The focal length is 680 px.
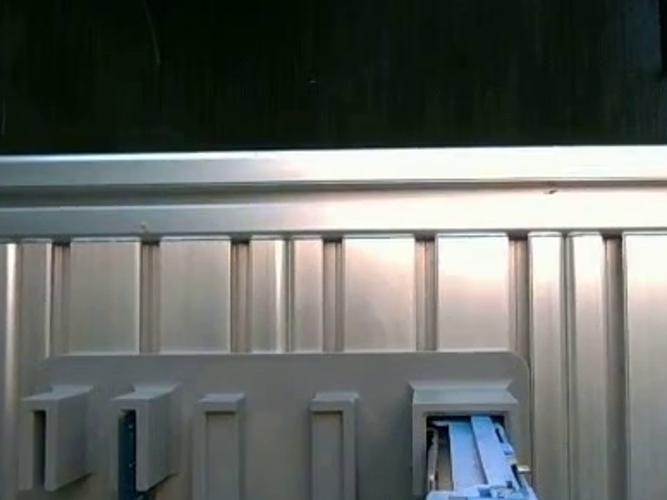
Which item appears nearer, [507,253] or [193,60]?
[507,253]

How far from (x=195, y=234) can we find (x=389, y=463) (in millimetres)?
127

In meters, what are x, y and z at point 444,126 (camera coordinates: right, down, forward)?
(0.180, -0.201, 1.091)

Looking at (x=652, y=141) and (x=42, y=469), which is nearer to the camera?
(x=42, y=469)

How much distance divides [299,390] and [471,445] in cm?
9.3

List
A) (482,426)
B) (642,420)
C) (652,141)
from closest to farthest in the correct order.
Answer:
1. (482,426)
2. (642,420)
3. (652,141)

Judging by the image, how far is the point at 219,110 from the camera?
3.781 ft

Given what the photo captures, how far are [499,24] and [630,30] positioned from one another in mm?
213

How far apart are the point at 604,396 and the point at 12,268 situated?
26.1cm

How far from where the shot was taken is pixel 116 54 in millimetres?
1189

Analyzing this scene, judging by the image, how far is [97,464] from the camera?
294 millimetres

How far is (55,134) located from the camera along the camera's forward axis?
1197 millimetres

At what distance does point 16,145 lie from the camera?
1.208 m

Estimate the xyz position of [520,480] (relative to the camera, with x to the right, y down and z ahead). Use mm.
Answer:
(49, 61, 174)

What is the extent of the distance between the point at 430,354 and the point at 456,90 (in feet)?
2.896

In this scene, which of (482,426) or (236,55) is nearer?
(482,426)

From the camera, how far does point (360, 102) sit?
1115 millimetres

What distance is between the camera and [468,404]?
0.245 meters

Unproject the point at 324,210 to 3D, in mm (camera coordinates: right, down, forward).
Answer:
(-3, -17, 296)

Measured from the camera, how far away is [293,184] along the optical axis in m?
0.297

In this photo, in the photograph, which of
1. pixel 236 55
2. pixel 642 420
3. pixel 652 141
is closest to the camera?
pixel 642 420

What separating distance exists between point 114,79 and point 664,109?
2.980 feet

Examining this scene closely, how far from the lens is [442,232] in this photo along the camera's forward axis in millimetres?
288
